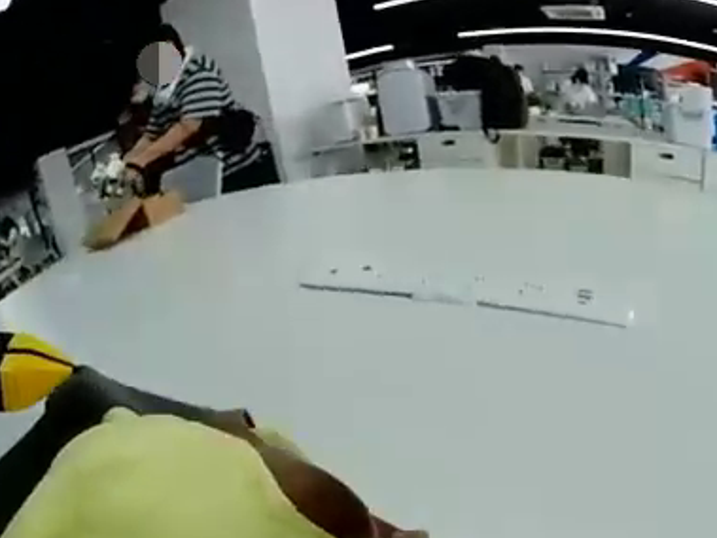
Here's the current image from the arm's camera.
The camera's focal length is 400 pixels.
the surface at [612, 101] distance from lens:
431 centimeters
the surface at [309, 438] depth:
20 centimeters
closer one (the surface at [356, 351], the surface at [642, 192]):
the surface at [356, 351]
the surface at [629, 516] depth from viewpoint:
11 centimeters
